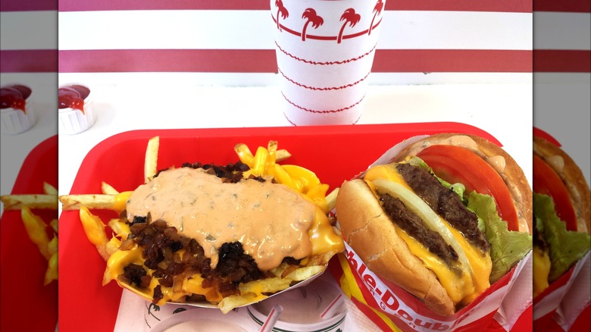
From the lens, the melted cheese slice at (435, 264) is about 14.1 inches away.
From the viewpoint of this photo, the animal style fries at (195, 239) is 16.2 inches away.
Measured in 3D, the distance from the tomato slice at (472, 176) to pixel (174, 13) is 11.9 inches.
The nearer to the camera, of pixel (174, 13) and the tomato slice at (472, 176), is the tomato slice at (472, 176).
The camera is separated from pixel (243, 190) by 17.2 inches.
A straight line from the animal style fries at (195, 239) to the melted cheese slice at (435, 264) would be 6.0 inches long.
